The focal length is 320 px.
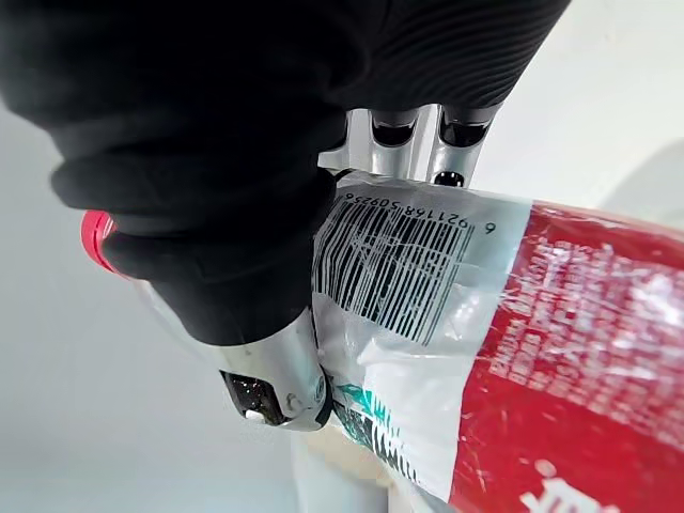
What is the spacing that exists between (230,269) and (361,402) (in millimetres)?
51

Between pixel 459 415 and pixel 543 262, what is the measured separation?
0.123ft

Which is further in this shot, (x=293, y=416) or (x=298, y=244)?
(x=293, y=416)

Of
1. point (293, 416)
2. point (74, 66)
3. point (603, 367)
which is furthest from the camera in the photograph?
point (293, 416)

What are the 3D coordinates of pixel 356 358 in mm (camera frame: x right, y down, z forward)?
(6, 23, 82)

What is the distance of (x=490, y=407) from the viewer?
0.224 ft

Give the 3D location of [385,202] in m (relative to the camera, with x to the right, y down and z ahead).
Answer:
(0.014, -0.017, 0.085)

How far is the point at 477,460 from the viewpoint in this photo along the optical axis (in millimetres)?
70

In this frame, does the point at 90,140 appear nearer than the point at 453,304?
Yes

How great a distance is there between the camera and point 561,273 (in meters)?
0.067

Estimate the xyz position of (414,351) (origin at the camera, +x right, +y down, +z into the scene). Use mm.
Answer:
(19, 19, 74)

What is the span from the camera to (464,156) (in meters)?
0.133

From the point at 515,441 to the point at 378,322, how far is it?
0.037 m

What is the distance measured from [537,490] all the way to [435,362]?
31mm

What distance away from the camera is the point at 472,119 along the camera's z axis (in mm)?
106

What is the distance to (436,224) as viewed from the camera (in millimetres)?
78

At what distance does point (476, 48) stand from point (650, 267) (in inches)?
2.07

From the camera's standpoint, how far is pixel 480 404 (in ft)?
0.227

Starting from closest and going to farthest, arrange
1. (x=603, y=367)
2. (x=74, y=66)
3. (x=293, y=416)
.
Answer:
(x=74, y=66), (x=603, y=367), (x=293, y=416)

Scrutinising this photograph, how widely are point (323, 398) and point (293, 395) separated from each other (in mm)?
12

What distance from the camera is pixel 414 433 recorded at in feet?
0.255

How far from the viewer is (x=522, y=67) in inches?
2.95
